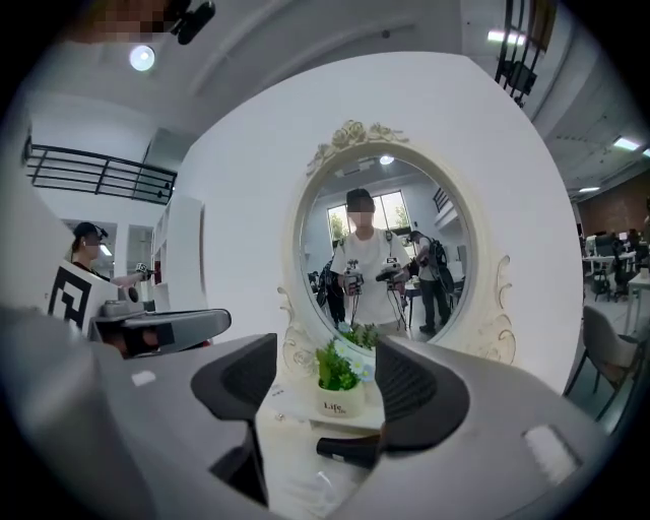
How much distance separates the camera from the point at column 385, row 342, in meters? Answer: 0.079 meters, roughly.
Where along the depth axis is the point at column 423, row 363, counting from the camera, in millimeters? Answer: Approximately 51 millimeters.
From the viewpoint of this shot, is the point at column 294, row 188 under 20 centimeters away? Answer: no
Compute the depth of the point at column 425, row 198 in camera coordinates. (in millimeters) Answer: Estimated at 340 millimeters.
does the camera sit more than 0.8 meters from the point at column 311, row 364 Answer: no
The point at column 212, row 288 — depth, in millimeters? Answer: The camera is 870 millimeters from the point at column 212, row 288.
